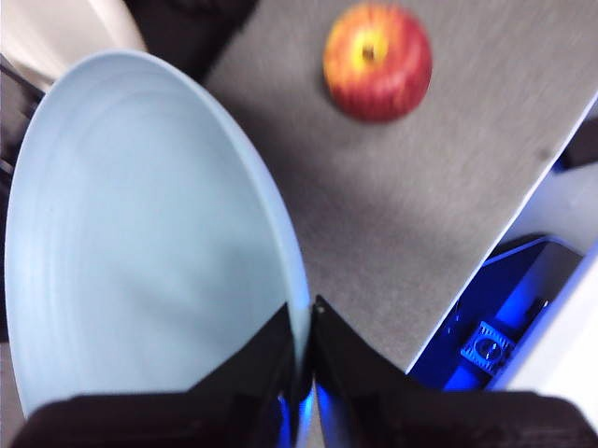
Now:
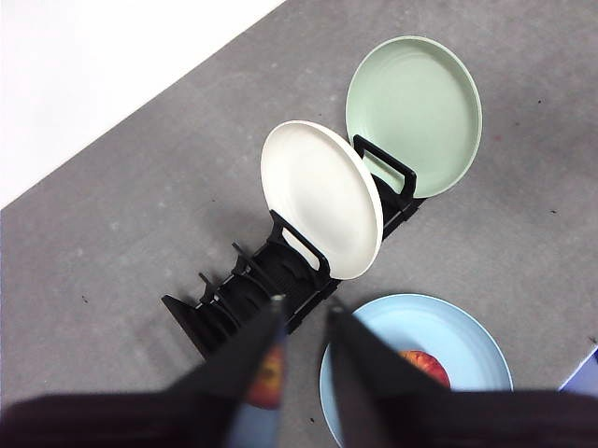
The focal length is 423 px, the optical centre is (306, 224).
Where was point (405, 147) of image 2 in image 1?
out of view
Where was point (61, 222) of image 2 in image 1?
out of view
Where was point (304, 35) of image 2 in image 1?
out of view
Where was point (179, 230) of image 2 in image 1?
out of view
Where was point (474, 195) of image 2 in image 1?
out of view
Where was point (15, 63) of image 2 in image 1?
out of view
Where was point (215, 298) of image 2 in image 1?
out of view
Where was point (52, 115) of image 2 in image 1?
out of view
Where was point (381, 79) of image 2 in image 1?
out of view
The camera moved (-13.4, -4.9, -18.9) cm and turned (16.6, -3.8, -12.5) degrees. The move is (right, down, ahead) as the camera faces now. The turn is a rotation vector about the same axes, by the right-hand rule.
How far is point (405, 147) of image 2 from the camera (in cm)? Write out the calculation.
Same point in image 1: out of view, so can't triangulate
Estimated depth ≈ 57.3 cm
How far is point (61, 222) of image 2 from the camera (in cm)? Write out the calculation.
Same point in image 1: out of view, so can't triangulate
Estimated depth ≈ 70.7 cm
